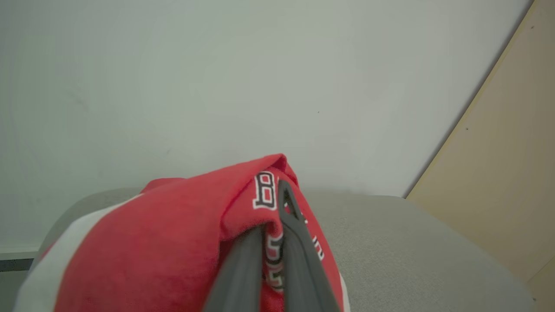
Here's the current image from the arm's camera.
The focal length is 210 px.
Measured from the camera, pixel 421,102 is 30.3 in away.
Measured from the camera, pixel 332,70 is 21.2 in away.
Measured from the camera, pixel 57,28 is 11.8 in away.
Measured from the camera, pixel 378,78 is 24.1 in away.
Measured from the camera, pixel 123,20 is 12.9 in away.
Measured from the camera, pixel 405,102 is 28.4 in away.
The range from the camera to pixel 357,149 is 29.6 in.
